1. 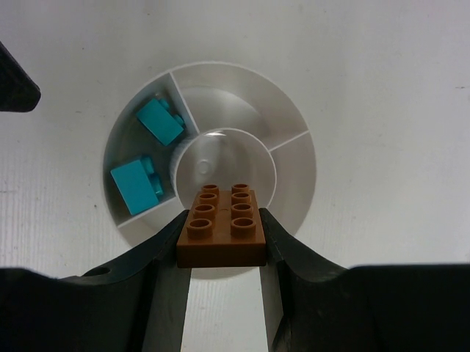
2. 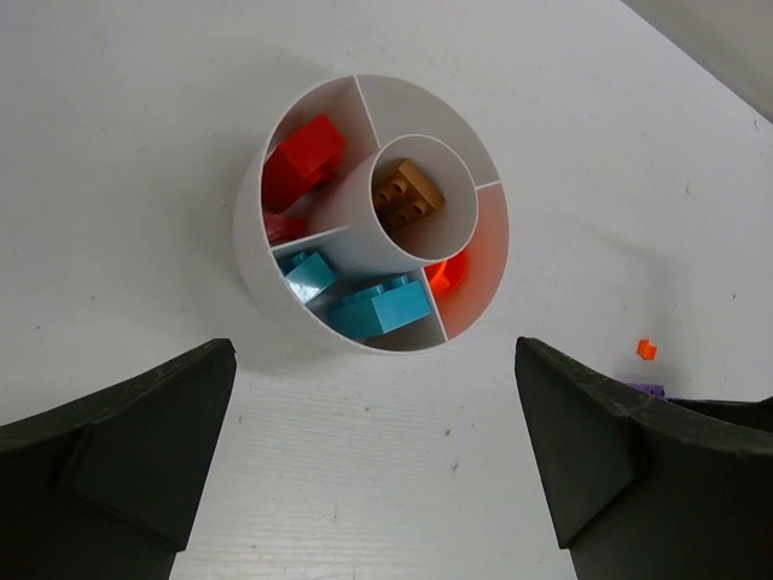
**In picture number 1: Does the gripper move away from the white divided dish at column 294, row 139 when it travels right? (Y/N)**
N

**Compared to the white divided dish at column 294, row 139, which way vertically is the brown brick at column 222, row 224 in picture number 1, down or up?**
down

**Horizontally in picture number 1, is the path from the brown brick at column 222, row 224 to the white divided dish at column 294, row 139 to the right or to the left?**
right

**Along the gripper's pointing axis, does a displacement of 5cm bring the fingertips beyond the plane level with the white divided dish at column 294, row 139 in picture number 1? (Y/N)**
N

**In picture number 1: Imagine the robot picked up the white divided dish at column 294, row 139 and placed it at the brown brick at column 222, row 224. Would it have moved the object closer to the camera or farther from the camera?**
closer

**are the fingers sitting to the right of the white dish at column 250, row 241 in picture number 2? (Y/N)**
Y

